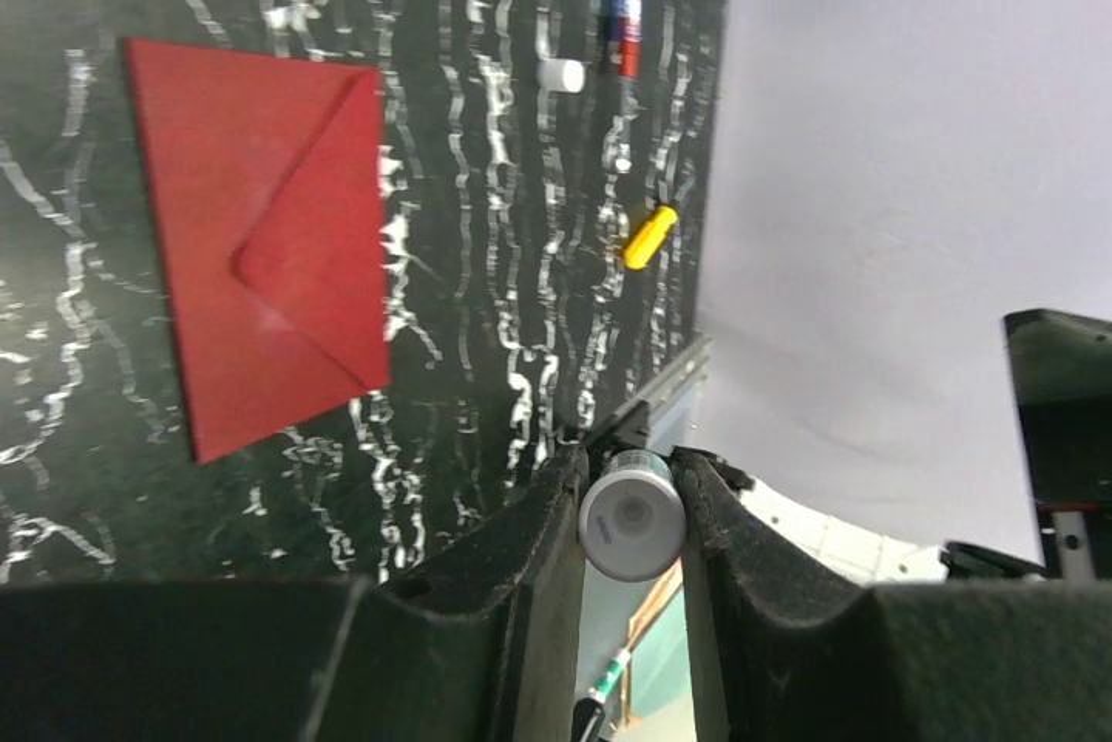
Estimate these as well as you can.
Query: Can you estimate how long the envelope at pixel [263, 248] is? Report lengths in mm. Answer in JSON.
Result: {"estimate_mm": 163}
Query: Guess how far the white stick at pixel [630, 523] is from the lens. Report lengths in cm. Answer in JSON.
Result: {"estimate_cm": 12}
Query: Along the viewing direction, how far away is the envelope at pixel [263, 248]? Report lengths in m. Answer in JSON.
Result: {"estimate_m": 0.28}
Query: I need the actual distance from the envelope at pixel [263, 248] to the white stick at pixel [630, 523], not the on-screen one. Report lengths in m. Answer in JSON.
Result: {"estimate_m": 0.24}
